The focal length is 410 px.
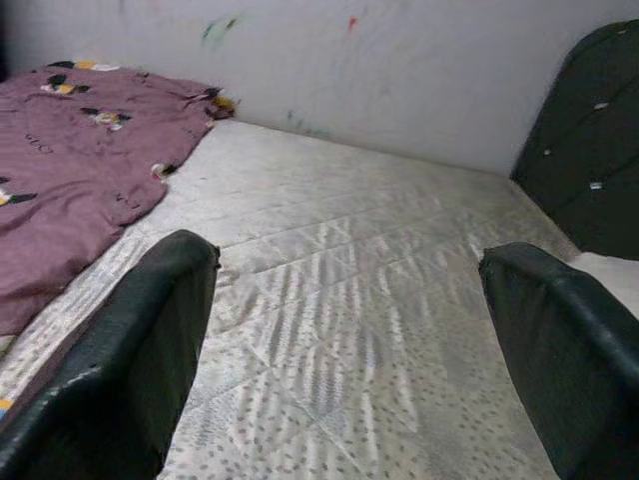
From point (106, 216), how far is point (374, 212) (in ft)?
2.028

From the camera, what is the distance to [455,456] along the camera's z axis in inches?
20.08

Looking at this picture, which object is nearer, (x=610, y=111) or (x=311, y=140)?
(x=610, y=111)

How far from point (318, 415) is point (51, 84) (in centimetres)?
126.8

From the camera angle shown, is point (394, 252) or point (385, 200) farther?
point (385, 200)

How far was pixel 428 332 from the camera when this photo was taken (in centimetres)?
69.9

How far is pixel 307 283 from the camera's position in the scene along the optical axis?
0.744 m

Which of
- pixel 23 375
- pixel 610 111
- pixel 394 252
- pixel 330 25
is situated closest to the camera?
pixel 23 375

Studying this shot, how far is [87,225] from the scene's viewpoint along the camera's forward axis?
0.729 m

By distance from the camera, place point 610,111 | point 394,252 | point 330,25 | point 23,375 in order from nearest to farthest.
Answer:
point 23,375 → point 394,252 → point 610,111 → point 330,25

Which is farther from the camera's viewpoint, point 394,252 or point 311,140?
point 311,140

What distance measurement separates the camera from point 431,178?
134.0 cm

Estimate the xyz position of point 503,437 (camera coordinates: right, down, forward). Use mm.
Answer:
(250, 275, 551)

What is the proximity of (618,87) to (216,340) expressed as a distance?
1.187m

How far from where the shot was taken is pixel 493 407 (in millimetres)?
591

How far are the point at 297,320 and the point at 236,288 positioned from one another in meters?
0.122

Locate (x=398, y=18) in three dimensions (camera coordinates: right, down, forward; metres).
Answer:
(0.249, -0.692, 1.287)

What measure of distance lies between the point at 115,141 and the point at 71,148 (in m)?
0.107

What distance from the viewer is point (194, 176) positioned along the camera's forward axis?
101.0 cm

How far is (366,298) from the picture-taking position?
0.743 meters

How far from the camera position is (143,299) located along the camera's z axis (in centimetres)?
6.6

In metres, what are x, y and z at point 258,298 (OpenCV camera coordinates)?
(-0.106, 0.106, 0.684)

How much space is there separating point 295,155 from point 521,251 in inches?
47.67
